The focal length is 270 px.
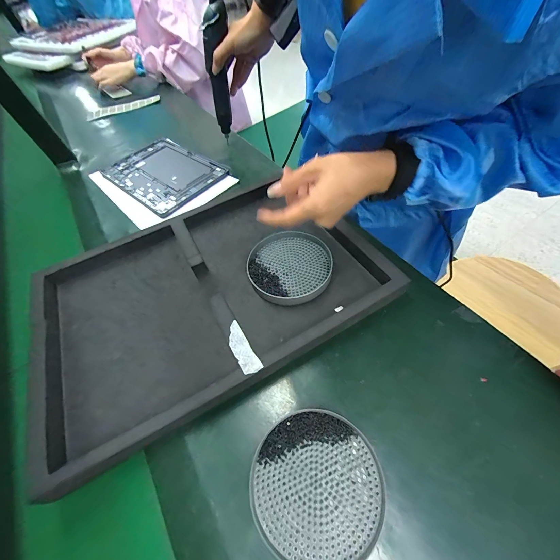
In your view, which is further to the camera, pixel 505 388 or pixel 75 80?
pixel 75 80

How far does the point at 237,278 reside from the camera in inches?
14.94

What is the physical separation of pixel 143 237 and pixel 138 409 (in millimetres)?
250

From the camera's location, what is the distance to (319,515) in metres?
0.229

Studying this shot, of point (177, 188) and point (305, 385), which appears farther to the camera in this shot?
point (177, 188)

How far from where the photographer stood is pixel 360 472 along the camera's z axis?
0.243 meters

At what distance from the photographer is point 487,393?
278mm

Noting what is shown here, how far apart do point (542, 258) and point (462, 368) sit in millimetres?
1414

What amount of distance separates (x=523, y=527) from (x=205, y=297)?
383 mm

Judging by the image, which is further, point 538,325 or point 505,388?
point 538,325

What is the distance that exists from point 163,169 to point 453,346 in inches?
23.92

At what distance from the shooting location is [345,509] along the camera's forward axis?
229 millimetres

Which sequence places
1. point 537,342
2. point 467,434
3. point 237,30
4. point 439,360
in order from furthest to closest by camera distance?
point 537,342, point 237,30, point 439,360, point 467,434

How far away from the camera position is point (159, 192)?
1.732 ft

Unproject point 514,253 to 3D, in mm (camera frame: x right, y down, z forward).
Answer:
(1113, -125, 1285)

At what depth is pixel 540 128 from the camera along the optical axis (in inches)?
10.02

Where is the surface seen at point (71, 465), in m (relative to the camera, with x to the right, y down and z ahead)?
(-0.186, 0.165, 0.241)

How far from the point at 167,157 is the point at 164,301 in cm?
40.0

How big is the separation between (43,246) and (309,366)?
27.76 inches

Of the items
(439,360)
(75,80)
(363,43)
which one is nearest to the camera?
(363,43)

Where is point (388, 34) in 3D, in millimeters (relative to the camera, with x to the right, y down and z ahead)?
(75, -169, 186)

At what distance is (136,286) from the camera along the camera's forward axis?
389 millimetres

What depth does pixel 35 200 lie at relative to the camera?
648 mm
